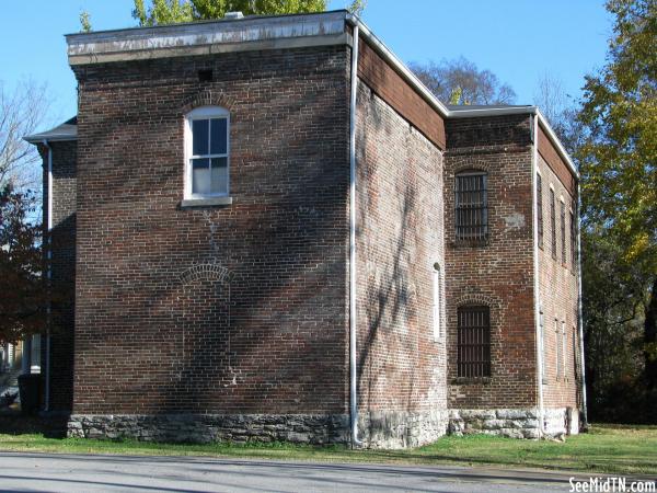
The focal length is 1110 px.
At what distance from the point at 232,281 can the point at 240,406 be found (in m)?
2.42

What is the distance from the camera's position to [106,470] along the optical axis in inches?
584

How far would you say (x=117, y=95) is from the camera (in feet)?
73.7

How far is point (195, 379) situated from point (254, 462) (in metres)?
4.78

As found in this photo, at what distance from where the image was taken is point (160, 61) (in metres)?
22.3

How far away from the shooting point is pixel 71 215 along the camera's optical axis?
29719mm

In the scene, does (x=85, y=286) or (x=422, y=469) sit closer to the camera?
(x=422, y=469)

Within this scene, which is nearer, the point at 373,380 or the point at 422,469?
the point at 422,469

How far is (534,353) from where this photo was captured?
27.8 metres

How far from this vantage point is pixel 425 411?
2567cm

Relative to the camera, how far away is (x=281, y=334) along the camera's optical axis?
69.3ft

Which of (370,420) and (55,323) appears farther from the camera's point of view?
(55,323)

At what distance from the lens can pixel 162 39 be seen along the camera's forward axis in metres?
22.1

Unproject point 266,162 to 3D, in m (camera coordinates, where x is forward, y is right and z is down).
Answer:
(21.61, -1.20, -1.63)

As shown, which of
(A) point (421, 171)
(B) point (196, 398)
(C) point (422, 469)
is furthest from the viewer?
(A) point (421, 171)

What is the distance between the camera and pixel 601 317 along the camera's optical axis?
45.2 m

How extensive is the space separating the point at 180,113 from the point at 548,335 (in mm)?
13228

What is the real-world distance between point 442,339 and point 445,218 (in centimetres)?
316

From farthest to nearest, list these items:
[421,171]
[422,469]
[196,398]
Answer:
[421,171]
[196,398]
[422,469]

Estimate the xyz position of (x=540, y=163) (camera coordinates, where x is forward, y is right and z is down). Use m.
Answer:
(30.09, 5.74, -2.24)

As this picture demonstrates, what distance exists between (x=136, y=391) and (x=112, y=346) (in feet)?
3.37

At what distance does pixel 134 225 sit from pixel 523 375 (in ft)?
36.3

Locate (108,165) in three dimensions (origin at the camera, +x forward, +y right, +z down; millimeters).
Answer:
(22312, -4413, -1618)
